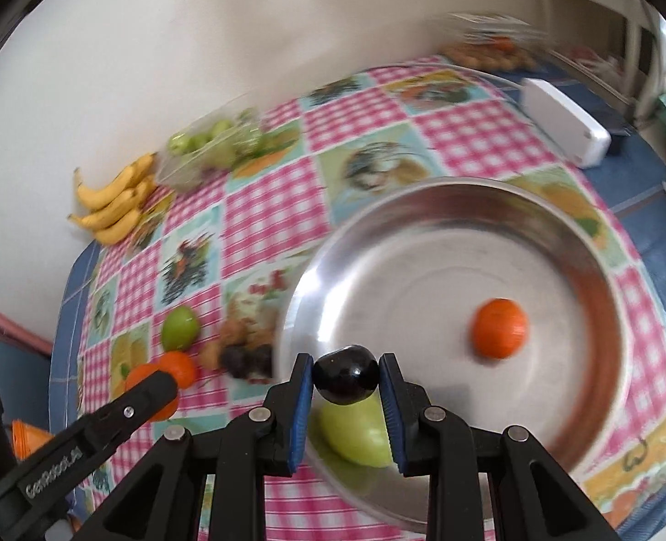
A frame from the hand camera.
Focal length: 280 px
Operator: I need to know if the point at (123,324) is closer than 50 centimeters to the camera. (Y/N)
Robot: Y
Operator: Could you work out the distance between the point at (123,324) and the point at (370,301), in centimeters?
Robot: ~36 centimeters
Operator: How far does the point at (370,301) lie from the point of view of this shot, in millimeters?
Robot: ~206 millimeters
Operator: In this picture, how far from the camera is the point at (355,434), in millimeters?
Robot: ~136 millimeters
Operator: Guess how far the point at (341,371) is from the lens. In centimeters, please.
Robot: ~11 centimeters
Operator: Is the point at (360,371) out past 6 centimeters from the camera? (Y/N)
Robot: Y
